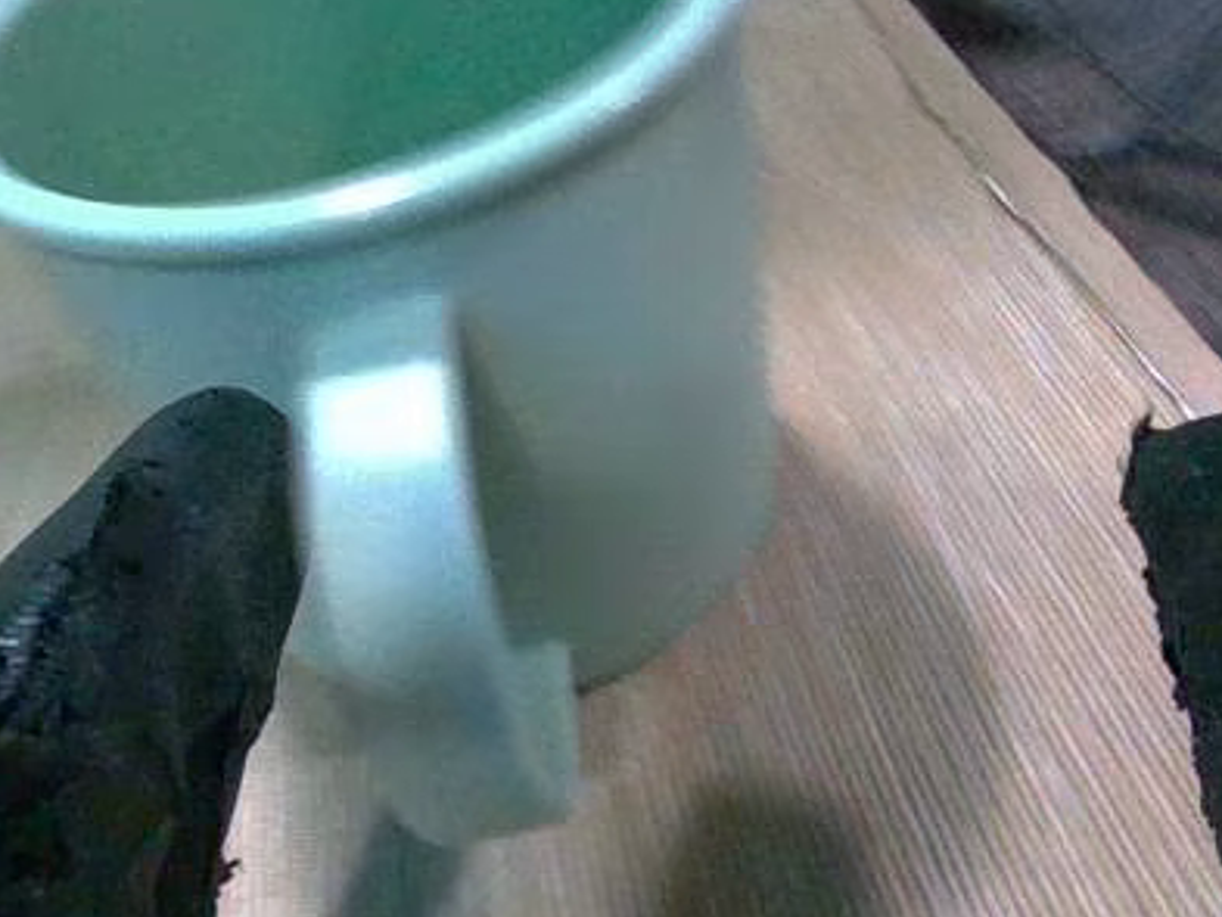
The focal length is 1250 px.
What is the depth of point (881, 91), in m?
0.239
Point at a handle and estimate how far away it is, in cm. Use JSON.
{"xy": [464, 716], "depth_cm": 9.7}
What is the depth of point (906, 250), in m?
0.207
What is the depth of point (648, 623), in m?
0.154
